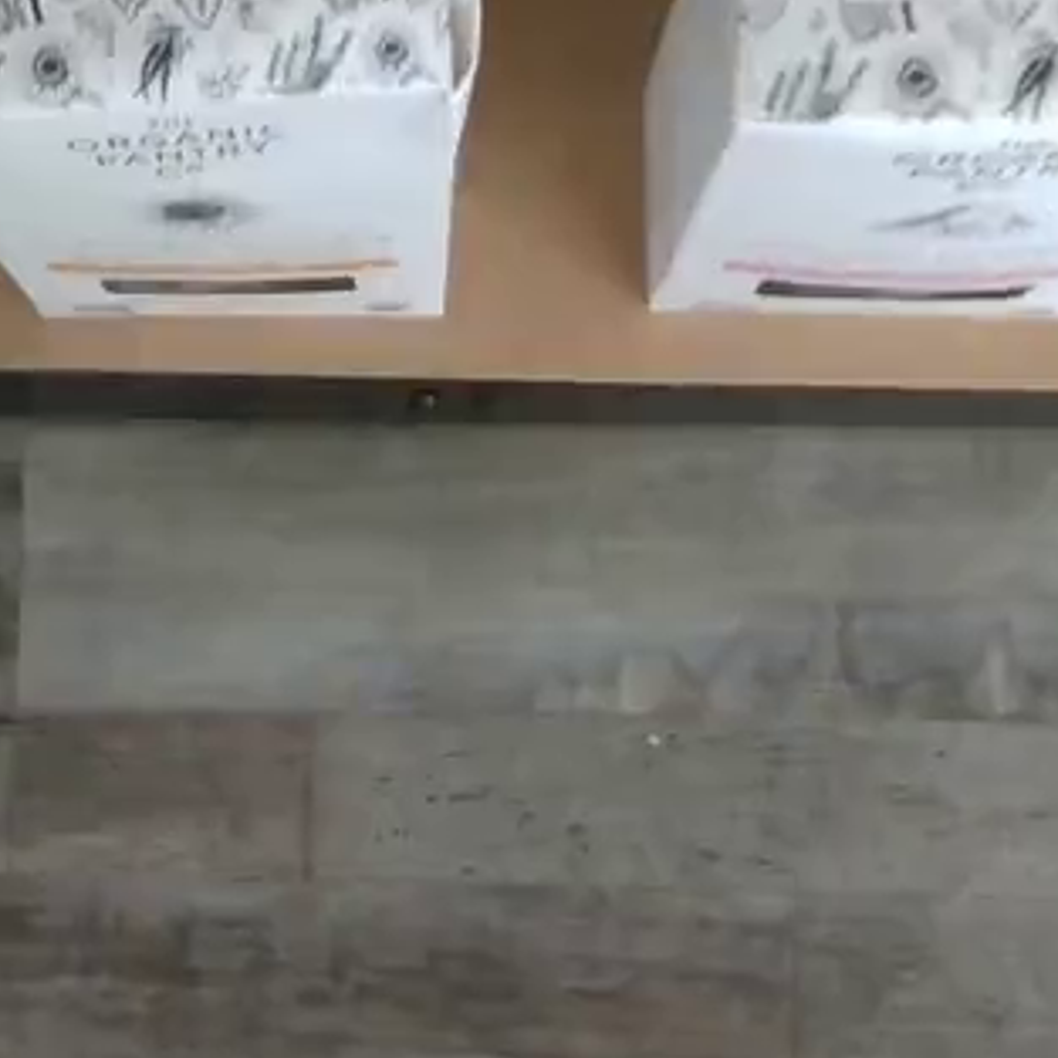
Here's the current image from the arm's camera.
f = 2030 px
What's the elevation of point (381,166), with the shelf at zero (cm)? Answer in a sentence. It's 13.9 centimeters up.
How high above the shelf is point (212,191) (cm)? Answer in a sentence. It's 12.8 centimeters up.
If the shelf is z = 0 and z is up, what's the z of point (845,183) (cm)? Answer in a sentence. Its height is 14.3 centimeters.
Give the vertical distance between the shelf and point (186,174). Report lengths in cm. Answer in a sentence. Its height is 14.2 centimeters.
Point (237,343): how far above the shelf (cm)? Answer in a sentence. It's 0.0 centimeters up.
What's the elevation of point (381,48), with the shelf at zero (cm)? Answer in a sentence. It's 18.5 centimeters up.
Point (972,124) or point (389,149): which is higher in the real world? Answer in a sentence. It's point (972,124).
